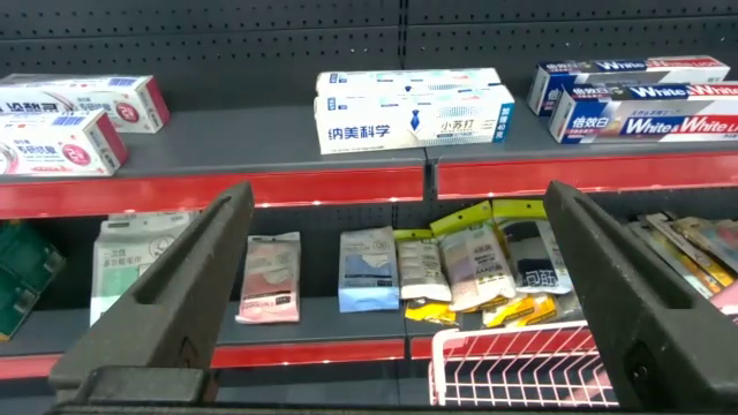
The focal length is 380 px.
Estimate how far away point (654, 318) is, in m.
0.075
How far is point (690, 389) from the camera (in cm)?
6.6
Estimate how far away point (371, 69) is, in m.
0.644
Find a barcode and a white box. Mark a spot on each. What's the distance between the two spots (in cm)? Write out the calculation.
Barcode: at (62, 120), depth: about 39.0 cm
White box: at (54, 144), depth: about 39.2 cm
Difference across the image: about 2.6 cm
Depth difference = 39.2 - 39.0 = 0.2 cm
Distance = sqrt(difference across the image^2 + depth difference^2) = sqrt(2.6^2 + 0.2^2) = 2.6 cm
